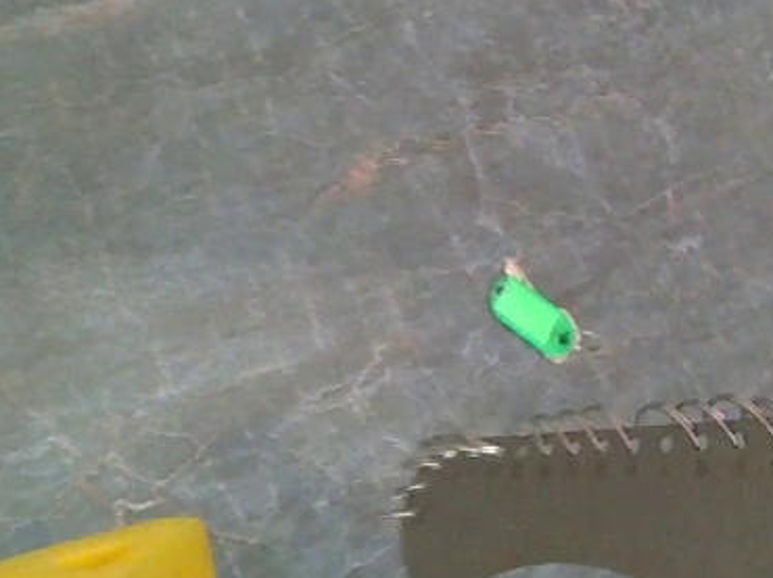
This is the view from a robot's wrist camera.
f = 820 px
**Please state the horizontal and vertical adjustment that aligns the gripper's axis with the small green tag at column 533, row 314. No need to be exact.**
Shift 1 cm right and 12 cm down.

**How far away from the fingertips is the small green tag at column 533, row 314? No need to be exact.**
28 cm, roughly.

